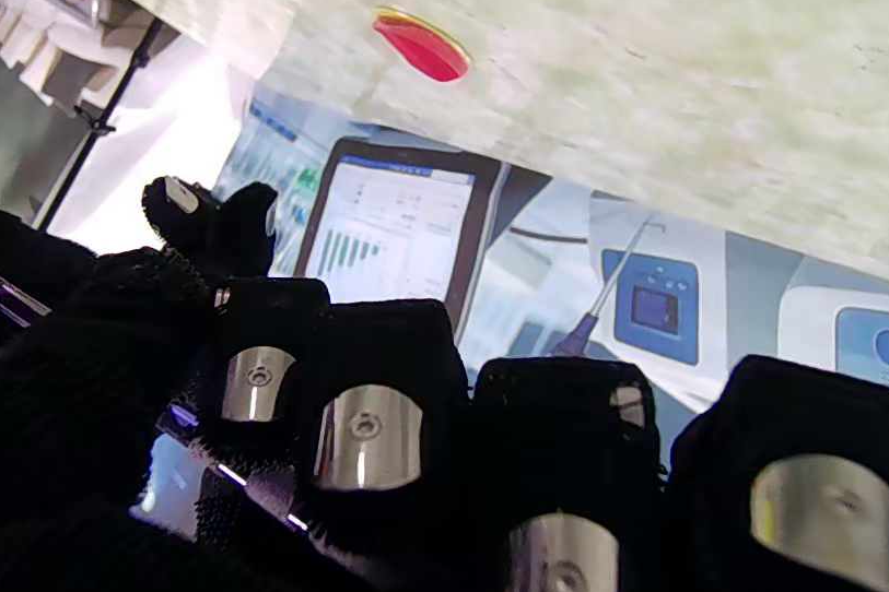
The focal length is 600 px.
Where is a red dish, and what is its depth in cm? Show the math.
Location: (420, 45)
Edges: (376, 12), (465, 74)
Apparent size = √((465 - 376)² + (74 - 12)²) = 108 px
Physical size ≈ 8.2 cm
Depth = focal length × physical size / apparent size = 600 × 8.2 / 108 = 45.6 cm
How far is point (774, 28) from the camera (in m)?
0.250
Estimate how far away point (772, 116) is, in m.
0.323
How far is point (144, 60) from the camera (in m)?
1.503
